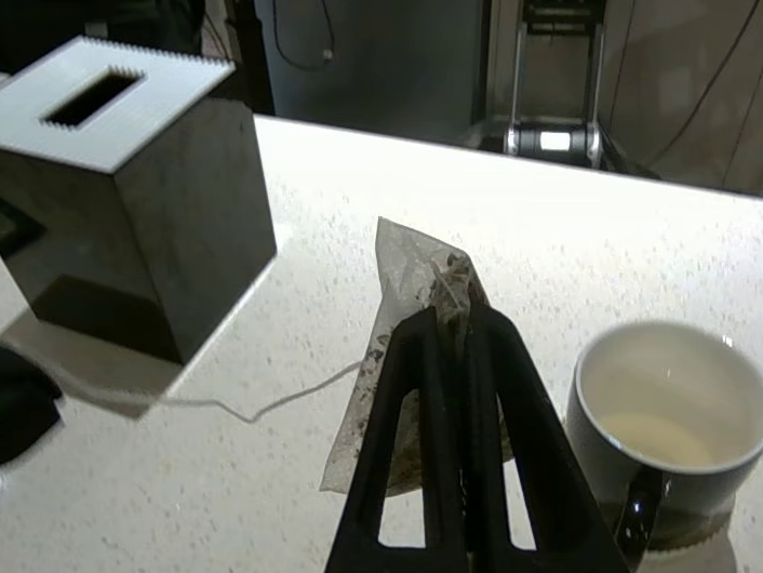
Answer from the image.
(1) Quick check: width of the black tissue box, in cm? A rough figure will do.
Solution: 18
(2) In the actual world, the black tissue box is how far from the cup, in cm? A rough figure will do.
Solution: 31
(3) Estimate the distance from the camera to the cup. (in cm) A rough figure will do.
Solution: 33
